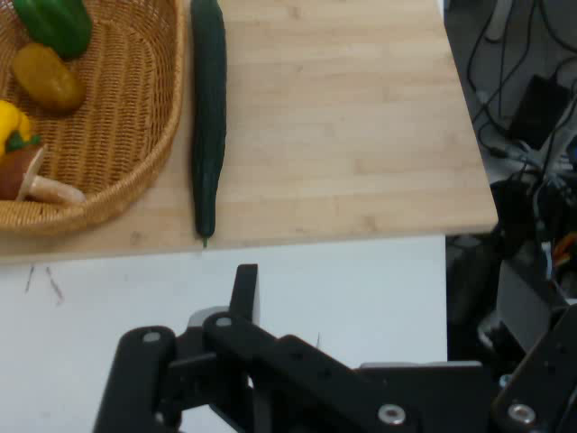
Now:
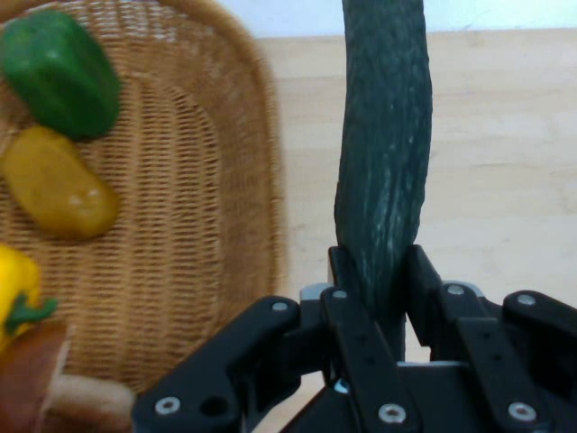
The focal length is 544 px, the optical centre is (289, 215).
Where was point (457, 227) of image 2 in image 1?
[312, 114]
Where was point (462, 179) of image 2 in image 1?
[319, 86]
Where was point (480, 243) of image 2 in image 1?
[326, 123]
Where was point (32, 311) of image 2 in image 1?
[23, 140]
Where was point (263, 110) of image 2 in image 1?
[175, 28]
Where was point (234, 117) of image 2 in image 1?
[165, 44]
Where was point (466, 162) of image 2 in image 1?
[324, 76]
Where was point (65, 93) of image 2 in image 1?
[52, 20]
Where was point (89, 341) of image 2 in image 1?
[60, 171]
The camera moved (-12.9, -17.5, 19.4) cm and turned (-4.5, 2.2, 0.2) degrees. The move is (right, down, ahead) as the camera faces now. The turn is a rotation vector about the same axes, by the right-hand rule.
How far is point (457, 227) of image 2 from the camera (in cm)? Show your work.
Same point in image 1: (312, 114)
Lens distortion: small
Without the rotation = (312, 114) rotated by (4.5, -2.2, -0.2) degrees = (291, 69)
Disparity in x = 291 − 457 = -166 px
Pixels from centre = 291 − 289 = 2 px
Depth = (focal length × move right − pixels from centre × move ahead) / disparity = (544 × (-12.9) − 2 × 19.4) / (-166) = (-7017.6 − 38.8) / (-166) = -7056.4 / (-166) = 42.5 cm
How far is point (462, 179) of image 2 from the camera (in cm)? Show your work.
Same point in image 1: (319, 86)
Lens distortion: small
Without the rotation = (319, 86) rotated by (4.5, -2.2, -0.2) degrees = (298, 40)
Disparity in x = 298 − 462 = -164 px
Pixels from centre = 298 − 289 = 9 px
Depth = (focal length × move right − pixels from centre × move ahead) / disparity = (544 × (-12.9) − 9 × 19.4) / (-164) = (-7017.6 − 174.6) / (-164) = -7192.2 / (-164) = 43.9 cm
